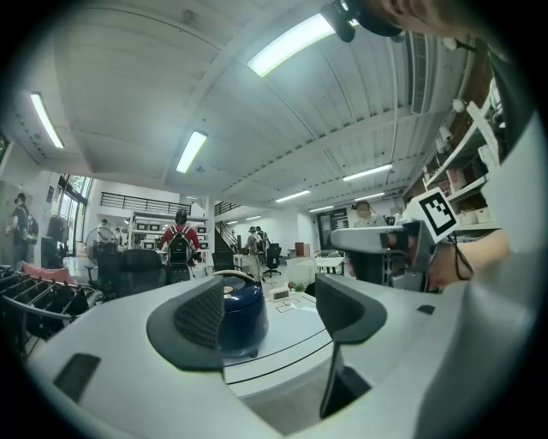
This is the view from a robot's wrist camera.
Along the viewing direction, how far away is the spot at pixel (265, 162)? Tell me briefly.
9.2 feet.
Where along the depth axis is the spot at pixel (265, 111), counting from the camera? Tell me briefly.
Estimated at 5.0 feet.
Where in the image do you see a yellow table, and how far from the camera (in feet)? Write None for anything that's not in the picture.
None
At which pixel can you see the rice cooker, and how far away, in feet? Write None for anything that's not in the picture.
(241, 315), 1.0 feet
